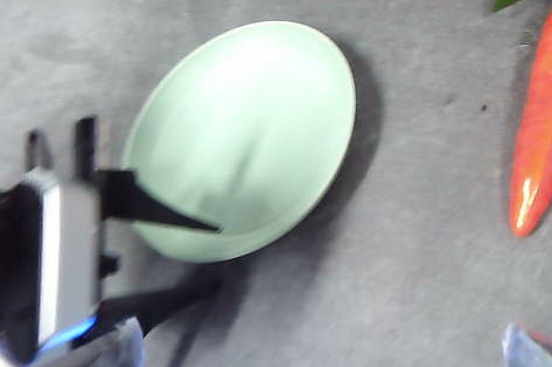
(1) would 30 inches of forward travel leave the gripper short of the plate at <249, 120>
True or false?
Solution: false
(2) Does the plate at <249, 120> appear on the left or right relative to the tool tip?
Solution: left
